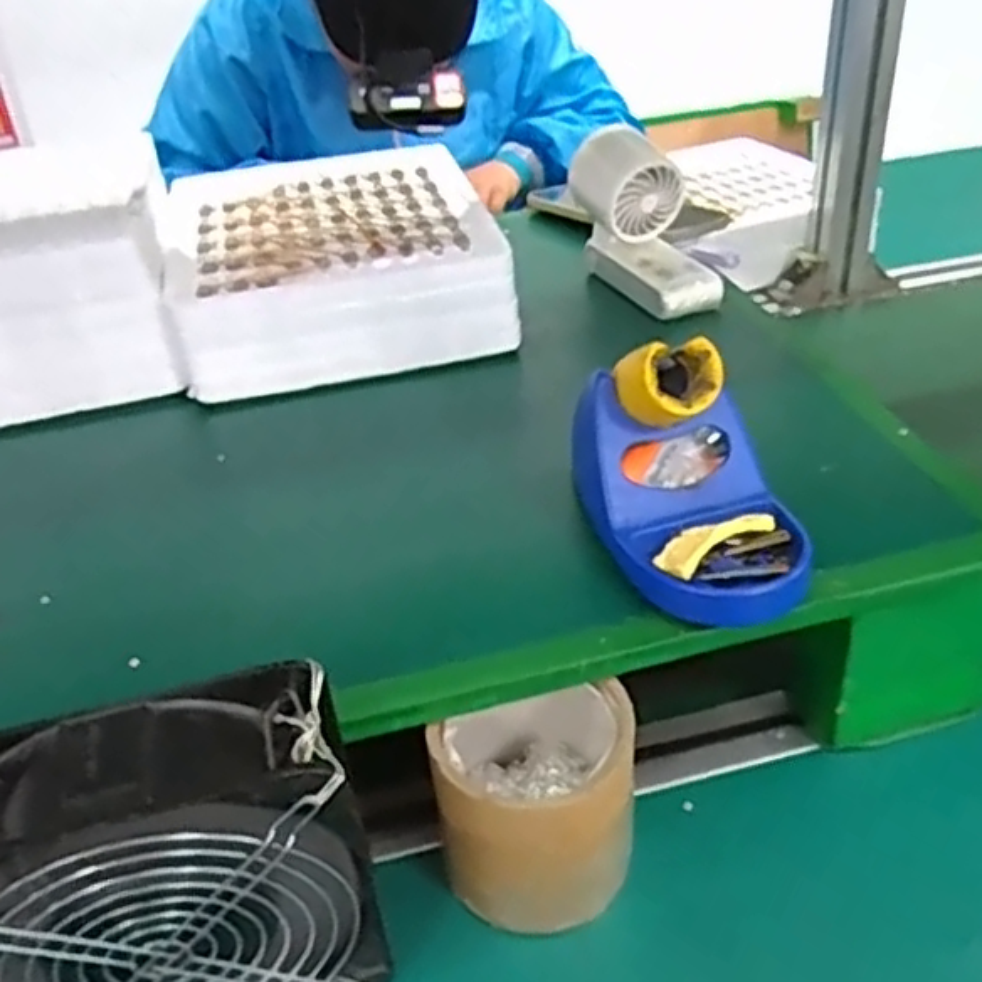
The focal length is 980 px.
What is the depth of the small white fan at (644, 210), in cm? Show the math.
Opposite edges: (598, 130), (672, 320)
Actual size ≈ 13.7 cm
Apparent size = √((672 − 598)² + (320 − 130)²) = 204 px
Depth = focal length × actual size ÷ apparent size = 980 × 13.7 ÷ 204 = 65.8 cm
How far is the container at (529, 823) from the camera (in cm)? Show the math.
Opposite edges: (536, 696), (536, 935)
Actual size ≈ 10.6 cm
Apparent size = 935 − 696 = 239 px
Depth = focal length × actual size ÷ apparent size = 980 × 10.6 ÷ 239 = 43.5 cm
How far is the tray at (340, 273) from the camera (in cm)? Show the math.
Opposite edges: (163, 296), (508, 241)
Actual size ≈ 23.8 cm
Apparent size = √((508 − 163)² + (296 − 241)²) = 349 px
Depth = focal length × actual size ÷ apparent size = 980 × 23.8 ÷ 349 = 66.8 cm
